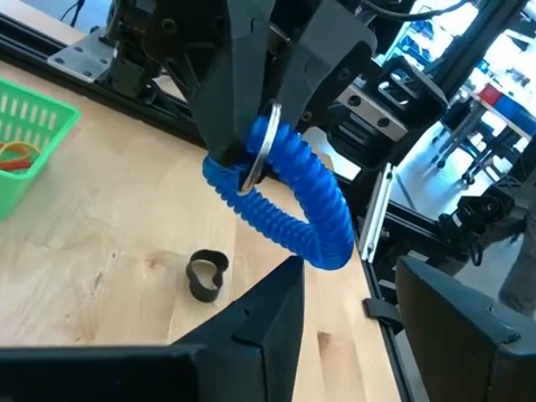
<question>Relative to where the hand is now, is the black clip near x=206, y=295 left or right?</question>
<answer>Easy: left.</answer>
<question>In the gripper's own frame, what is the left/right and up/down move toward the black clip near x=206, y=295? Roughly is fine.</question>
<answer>Move 11 centimetres to the left and 12 centimetres down.</answer>
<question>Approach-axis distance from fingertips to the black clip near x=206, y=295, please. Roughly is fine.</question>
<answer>17 centimetres or so.</answer>
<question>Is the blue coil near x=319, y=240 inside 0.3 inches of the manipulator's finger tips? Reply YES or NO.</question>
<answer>NO</answer>
